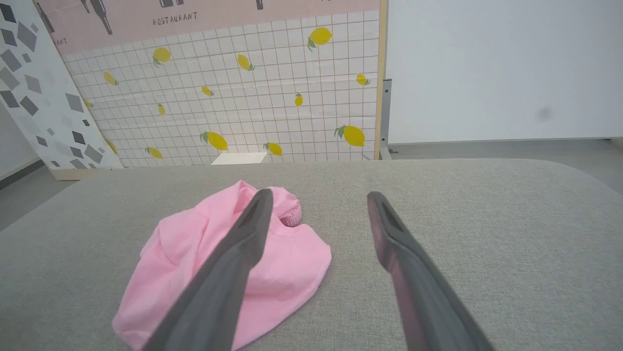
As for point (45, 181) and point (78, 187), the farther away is point (45, 181).
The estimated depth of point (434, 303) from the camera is 6.0 centimetres.
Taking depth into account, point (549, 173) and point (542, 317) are 27.5 centimetres apart.
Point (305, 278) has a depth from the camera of 22.2 centimetres.
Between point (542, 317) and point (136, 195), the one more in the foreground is point (542, 317).
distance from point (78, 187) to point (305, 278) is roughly 55.5 centimetres
